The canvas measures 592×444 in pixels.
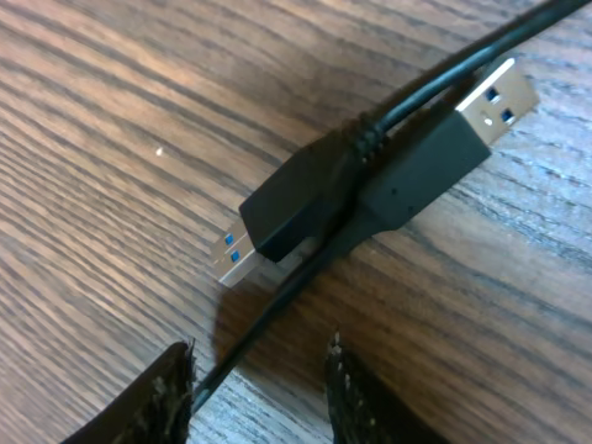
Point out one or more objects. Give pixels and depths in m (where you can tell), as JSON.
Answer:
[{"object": "wooden table", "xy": [17, 185], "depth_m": 0.115}, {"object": "thin black cord", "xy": [273, 312]}]

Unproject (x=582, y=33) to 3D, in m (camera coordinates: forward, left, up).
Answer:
(0.082, -0.056, 0.037)

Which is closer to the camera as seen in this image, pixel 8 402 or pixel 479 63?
pixel 479 63

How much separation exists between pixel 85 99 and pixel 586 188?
0.399ft

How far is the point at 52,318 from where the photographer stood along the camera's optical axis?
0.378 ft

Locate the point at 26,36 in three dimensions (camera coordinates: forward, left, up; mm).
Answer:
(110, 79, 54)

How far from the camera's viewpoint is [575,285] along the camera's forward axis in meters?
0.085

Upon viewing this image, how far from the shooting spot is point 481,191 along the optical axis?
8.7cm

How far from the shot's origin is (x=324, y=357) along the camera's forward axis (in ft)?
0.318

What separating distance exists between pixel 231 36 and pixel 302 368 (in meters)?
0.083

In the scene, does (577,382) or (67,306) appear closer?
(577,382)

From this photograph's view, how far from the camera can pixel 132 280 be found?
108 mm

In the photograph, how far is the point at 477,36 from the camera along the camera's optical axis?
0.086m

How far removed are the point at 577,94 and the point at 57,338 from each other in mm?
145

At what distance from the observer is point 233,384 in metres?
0.103

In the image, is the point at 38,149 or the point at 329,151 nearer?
the point at 329,151

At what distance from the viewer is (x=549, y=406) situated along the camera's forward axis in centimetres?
8.8

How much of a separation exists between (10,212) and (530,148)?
140 millimetres
